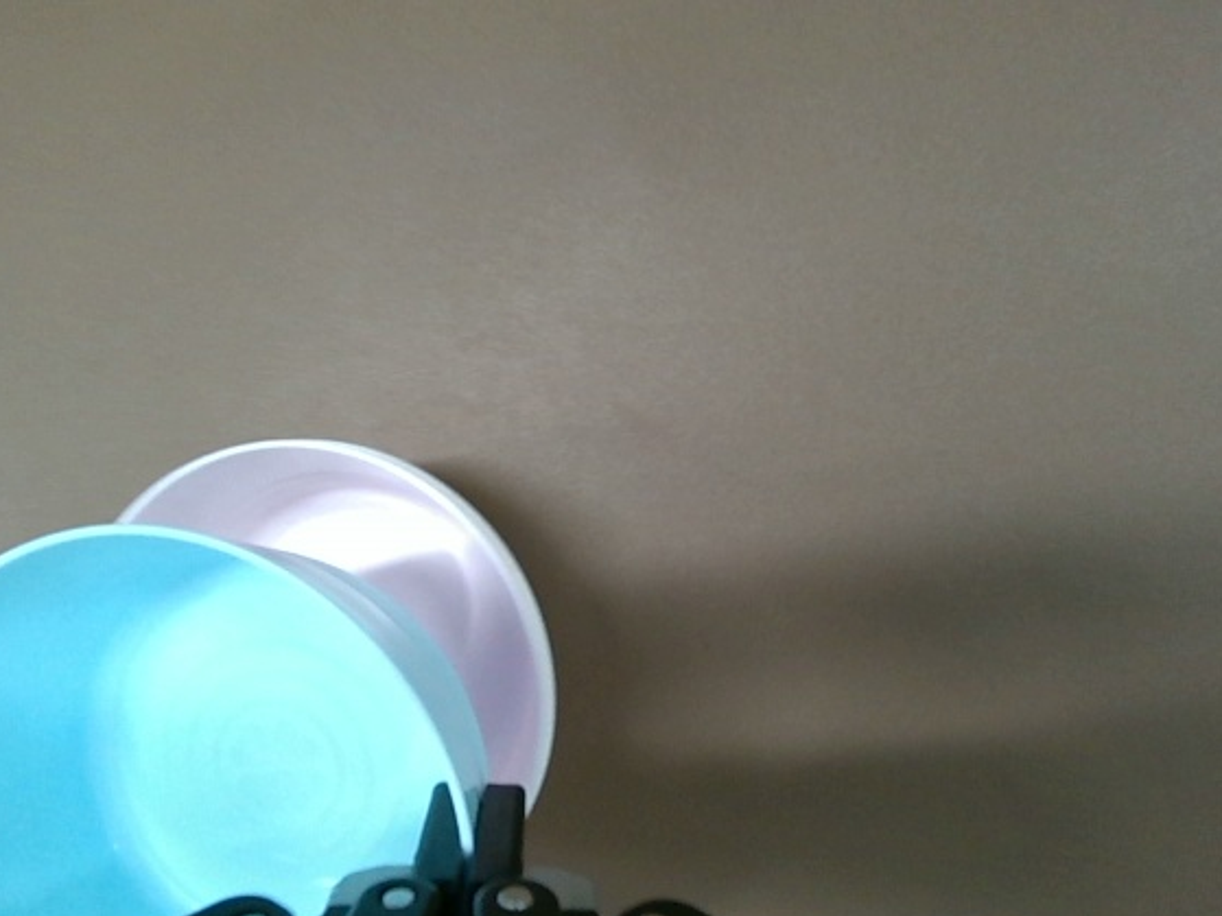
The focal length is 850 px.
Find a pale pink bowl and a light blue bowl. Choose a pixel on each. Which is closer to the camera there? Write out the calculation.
Pale pink bowl: pixel (414, 558), depth ≈ 24.0 cm
Light blue bowl: pixel (141, 742), depth ≈ 18.6 cm
Comparison: 18.6 < 24.0
Answer: light blue bowl
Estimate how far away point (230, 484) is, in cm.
24.4
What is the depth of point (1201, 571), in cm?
20.3
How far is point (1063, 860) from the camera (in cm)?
21.3
